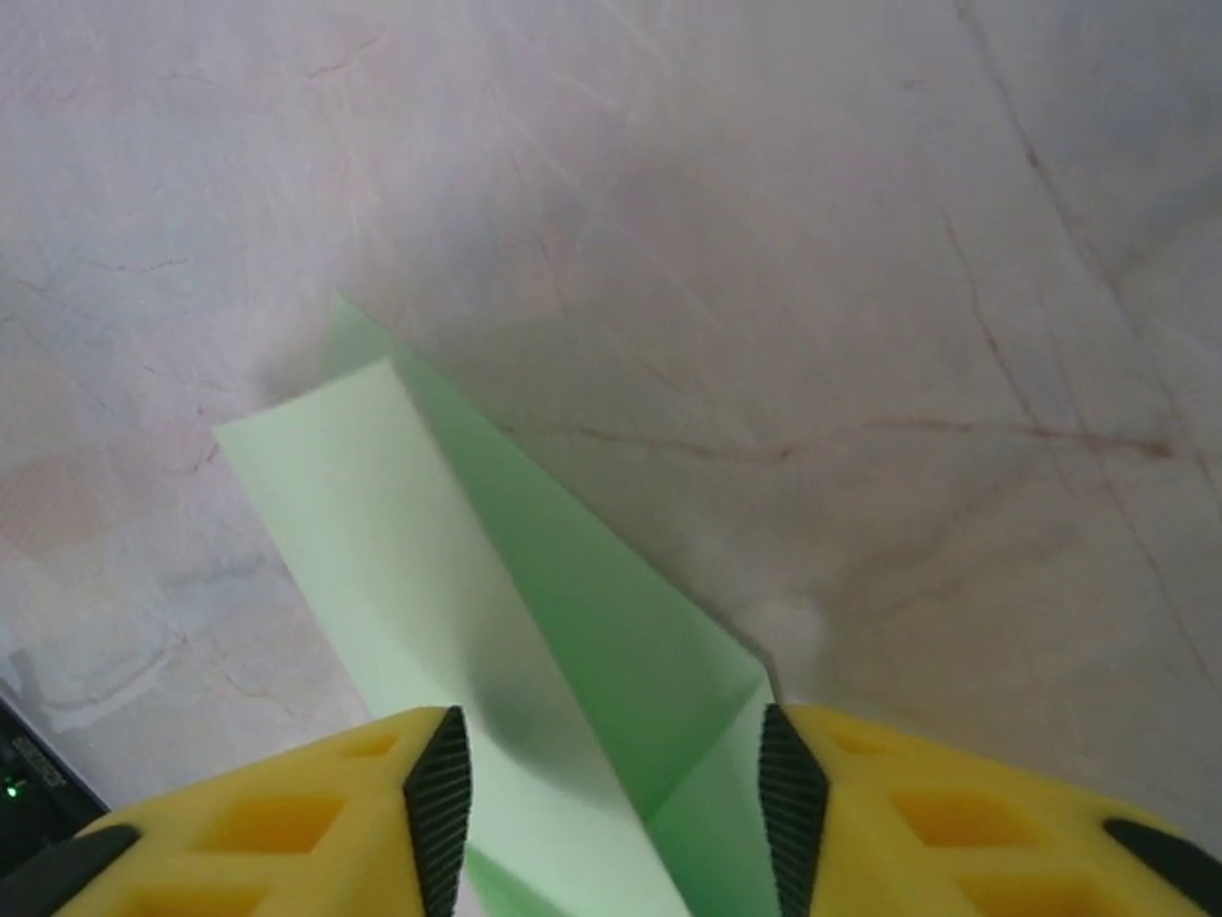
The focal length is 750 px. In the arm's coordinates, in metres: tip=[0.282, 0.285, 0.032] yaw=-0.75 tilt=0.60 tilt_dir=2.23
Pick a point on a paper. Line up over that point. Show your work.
Paper: pixel (573, 631)
Where the gripper would land: (682, 670)
Error right in the picture ~ -0.017 m
Error up in the picture ~ 0.002 m
Picture right, in the arm's axes = (cos(yaw), sin(yaw)) = (cos(-0.75), sin(-0.75)) = (0.732, -0.682)
Picture up, in the arm's axes = (-sin(yaw), cos(yaw)) = (0.682, 0.732)
Move = error right * picture right + error up * picture up = -0.017 * (0.732, -0.682) + 0.002 * (0.682, 0.732) = (-0.011, 0.013) m
Goal = tip + move = (0.282, 0.285) + (-0.011, 0.013) = (0.271, 0.298) m
Distance to move = sqrt((-0.011)**2 + 0.013**2) = 0.017 m
Lined up to begin with (within 0.02 m)? 0.017 < 0.02, so yes
